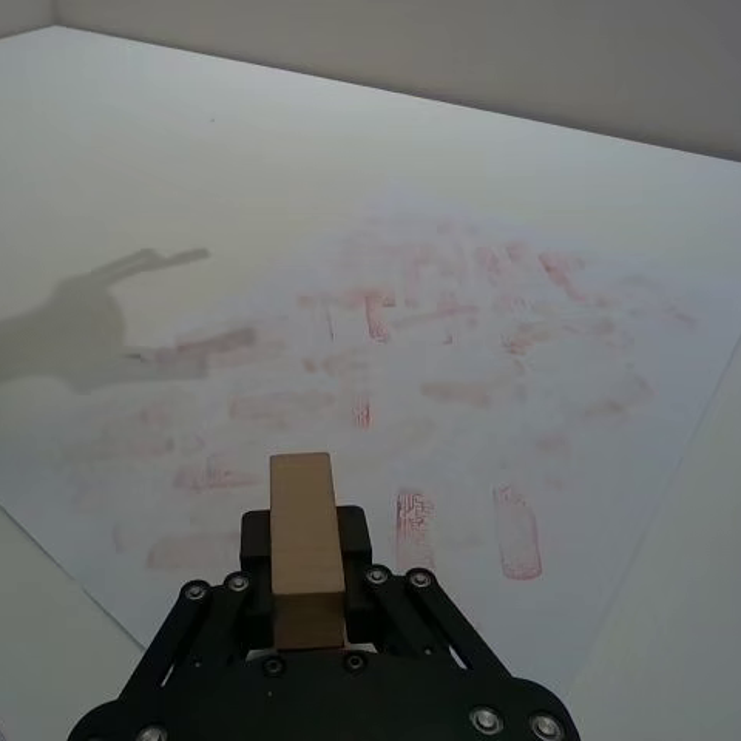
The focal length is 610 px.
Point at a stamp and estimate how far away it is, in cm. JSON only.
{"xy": [306, 541], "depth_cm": 14.9}
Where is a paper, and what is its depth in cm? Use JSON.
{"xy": [445, 340], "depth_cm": 27.6}
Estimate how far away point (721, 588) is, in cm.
18.3
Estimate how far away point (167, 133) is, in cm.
47.7
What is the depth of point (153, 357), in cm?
27.0
